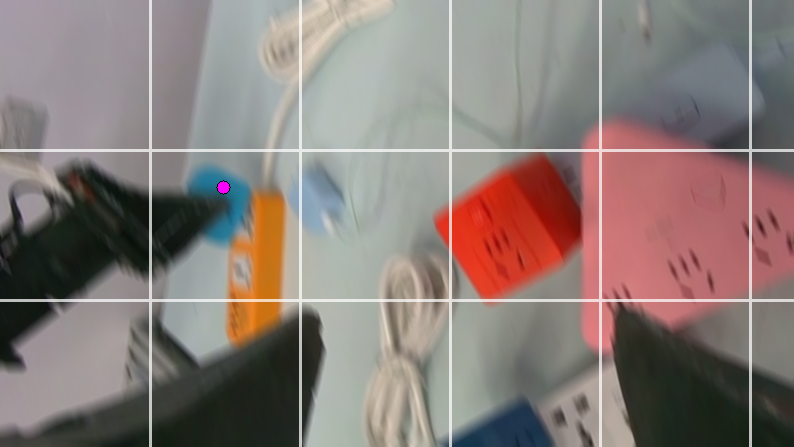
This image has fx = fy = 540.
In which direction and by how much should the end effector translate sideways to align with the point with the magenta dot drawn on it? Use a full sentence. To line the gripper up with the point with the magenta dot drawn on it, it needs to move 23.0 centimetres to the left.
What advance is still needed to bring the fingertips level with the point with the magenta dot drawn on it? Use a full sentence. For the fingertips to be even with the point with the magenta dot drawn on it, the arm must advance 28.7 centimetres.
